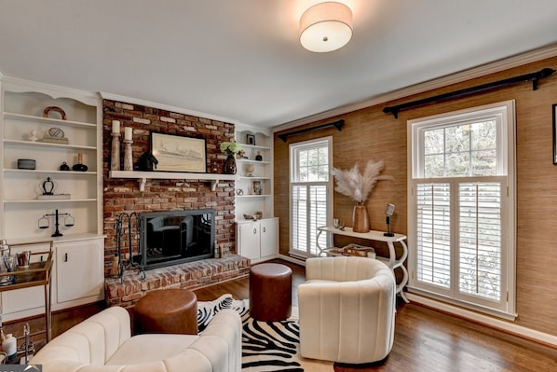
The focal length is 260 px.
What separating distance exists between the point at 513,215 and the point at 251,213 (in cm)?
389

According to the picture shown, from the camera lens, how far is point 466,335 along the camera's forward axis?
241 centimetres

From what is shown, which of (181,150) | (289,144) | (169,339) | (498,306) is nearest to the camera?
(169,339)

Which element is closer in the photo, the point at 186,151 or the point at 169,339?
the point at 169,339

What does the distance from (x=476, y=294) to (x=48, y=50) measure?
459 cm

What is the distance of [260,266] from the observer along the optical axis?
2.94 meters

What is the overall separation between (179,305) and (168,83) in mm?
2312

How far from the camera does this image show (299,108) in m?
3.88

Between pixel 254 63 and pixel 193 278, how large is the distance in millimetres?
2795

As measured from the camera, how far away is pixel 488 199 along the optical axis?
2.55 meters

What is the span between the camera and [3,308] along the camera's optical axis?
2711 mm

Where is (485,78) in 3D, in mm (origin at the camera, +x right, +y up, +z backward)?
(2101, 1088, -2584)

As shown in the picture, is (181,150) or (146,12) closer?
(146,12)

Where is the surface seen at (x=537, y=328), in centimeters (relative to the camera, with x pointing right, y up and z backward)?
(232, -127, -229)

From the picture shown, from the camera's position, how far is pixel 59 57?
7.60ft

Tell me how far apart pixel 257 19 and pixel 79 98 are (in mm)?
2631

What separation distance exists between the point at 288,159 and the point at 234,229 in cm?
160

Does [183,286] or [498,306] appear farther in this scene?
[183,286]

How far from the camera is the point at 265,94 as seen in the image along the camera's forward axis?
3272 mm

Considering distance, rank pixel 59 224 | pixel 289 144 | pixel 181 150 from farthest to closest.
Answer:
pixel 289 144
pixel 181 150
pixel 59 224

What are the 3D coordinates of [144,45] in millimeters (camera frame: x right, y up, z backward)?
(-1094, 1155, -2123)

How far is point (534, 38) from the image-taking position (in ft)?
6.69

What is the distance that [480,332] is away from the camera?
2.45m
